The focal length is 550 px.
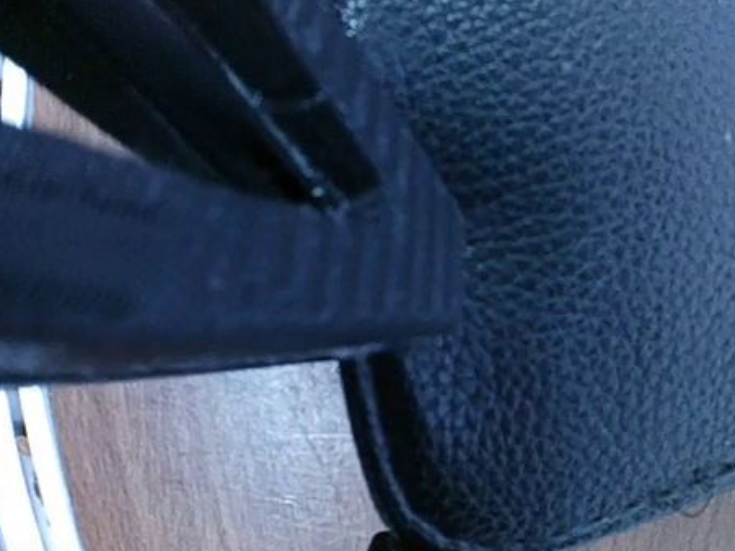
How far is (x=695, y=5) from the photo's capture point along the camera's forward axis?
0.076m

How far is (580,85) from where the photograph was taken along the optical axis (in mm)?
77

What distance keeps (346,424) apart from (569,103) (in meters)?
0.075

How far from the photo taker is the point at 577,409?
7.4 centimetres

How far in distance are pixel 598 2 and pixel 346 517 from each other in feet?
0.374

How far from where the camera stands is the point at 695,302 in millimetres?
74

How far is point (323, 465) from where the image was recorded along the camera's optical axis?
0.115 metres

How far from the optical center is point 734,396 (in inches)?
2.85

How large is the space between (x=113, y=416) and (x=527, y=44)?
4.93 inches

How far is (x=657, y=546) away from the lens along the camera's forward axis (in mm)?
99

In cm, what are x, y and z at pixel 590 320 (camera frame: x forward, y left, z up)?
(7.5, -3.2, -0.7)

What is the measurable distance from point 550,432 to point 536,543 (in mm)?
17

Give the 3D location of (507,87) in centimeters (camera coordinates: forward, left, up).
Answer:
(7.7, -2.1, 2.8)

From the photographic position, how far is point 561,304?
0.075m

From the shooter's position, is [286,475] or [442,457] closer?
[442,457]

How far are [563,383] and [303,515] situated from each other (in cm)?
7.3

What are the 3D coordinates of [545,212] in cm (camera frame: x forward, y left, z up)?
(7.6, -2.5, 0.9)

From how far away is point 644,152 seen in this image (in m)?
0.076

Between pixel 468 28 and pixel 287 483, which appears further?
pixel 287 483

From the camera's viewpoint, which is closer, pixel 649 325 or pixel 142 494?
pixel 649 325
